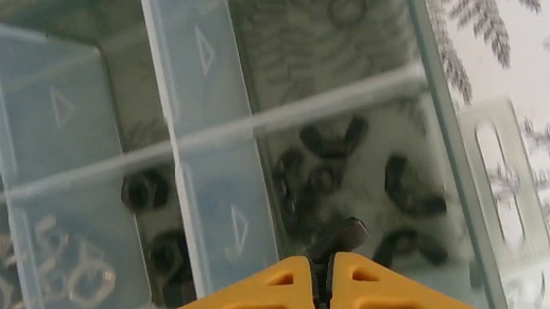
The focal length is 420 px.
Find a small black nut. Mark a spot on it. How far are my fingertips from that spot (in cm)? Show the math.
Where the fingertips would meet: at (323, 277), depth ≈ 9.4 cm
Small black nut: at (145, 189), depth ≈ 18.8 cm
Ahead = object depth - fingertip depth = 18.8 - 9.4 = 9.4 cm
Right of the fingertips ≈ -7.9 cm
Down from the fingertips ≈ -0.5 cm
Straight-line distance = √(ahead² + right² + down²) = √(9.4² + (-7.9)² + (-0.5)²) = 12.3 cm
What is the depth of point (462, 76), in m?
0.152
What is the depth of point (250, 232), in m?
0.154
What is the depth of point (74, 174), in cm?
17.0
